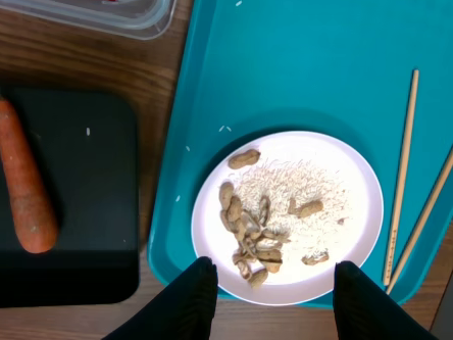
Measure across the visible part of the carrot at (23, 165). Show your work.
True span ≈ 12.1 cm
Edge pixels: (11, 104), (41, 252)
Apparent span = sqrt((41 - 11)^2 + (252 - 104)^2) = 151 px
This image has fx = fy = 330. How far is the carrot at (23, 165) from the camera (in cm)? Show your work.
Depth = focal length * true span / apparent span = 330 * 12.1 / 151 = 26.4 cm
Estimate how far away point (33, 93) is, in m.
0.257
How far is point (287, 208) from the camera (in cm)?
32.1
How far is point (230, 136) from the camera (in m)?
0.299
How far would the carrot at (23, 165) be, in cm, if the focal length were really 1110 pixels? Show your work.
Depth = focal length * true span / apparent span = 1110 * 12.1 / 151 = 88.9 cm
